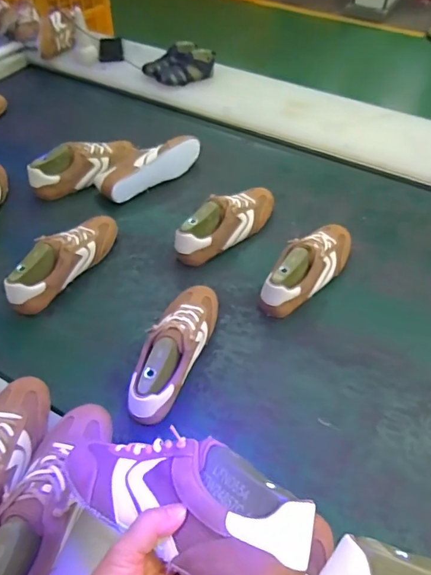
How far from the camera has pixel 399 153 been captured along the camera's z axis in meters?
1.093

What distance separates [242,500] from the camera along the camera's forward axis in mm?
336

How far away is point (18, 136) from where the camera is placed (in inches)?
47.48

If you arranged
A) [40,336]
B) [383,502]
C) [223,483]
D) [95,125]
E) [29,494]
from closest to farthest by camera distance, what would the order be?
[223,483], [29,494], [383,502], [40,336], [95,125]

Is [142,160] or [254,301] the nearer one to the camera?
[254,301]

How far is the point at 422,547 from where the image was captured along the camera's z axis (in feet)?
1.878

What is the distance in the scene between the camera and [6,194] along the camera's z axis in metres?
1.002

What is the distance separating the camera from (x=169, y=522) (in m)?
0.329

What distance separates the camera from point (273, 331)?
784mm

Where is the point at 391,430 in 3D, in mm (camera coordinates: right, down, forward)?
(260, 211, 668)

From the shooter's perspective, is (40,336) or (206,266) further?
(206,266)

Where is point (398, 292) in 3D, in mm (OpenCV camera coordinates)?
(339, 9, 845)

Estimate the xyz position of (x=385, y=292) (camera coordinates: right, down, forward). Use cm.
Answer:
(31.7, 0.9, 84.6)

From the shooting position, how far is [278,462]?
62.9cm

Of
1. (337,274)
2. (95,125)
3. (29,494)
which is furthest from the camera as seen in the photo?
(95,125)

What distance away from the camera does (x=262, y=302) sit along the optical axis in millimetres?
814

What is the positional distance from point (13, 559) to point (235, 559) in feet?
0.866

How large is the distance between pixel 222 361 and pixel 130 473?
368mm

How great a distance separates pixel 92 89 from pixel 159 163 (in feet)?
1.872

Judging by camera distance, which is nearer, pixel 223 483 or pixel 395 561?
pixel 395 561

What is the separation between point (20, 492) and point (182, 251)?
48.7 cm

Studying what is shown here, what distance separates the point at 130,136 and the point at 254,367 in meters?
0.844

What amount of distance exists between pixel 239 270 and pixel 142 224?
246mm
